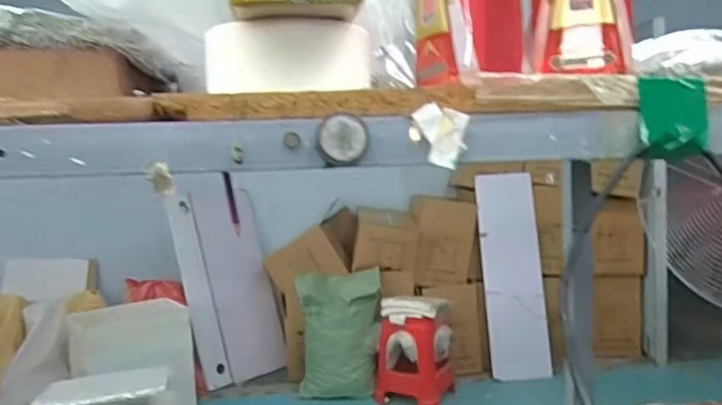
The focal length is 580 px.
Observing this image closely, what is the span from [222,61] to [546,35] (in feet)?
0.713

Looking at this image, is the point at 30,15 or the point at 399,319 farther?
the point at 399,319

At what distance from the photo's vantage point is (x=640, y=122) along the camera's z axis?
36.1 centimetres

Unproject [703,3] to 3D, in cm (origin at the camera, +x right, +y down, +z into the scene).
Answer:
(69.8, -40.6, 118.4)

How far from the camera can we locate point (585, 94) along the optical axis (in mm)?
352

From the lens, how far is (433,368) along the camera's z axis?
281.8 centimetres

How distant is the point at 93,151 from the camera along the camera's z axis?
13.46 inches

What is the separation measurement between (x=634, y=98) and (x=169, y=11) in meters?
0.321

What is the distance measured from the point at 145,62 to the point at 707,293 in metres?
2.031

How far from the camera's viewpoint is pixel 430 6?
388 mm

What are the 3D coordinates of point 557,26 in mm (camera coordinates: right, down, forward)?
(131, -117, 387)

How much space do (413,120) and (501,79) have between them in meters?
0.064

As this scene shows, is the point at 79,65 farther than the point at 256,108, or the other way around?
the point at 79,65

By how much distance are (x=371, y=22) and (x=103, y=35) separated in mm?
212

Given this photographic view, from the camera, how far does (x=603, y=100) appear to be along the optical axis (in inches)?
13.85

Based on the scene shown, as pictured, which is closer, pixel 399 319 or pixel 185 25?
pixel 185 25

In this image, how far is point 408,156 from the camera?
34.8cm

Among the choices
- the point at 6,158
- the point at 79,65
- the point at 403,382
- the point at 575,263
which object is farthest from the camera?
the point at 403,382

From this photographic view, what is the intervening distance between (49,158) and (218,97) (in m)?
0.102

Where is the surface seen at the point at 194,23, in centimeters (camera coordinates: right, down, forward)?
(-12.3, -13.2, 42.8)

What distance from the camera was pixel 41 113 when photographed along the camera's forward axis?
342 mm

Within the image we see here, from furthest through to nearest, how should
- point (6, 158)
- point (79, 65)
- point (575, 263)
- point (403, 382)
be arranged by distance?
point (403, 382) > point (575, 263) > point (79, 65) > point (6, 158)

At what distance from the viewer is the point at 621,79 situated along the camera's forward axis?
35.9 centimetres
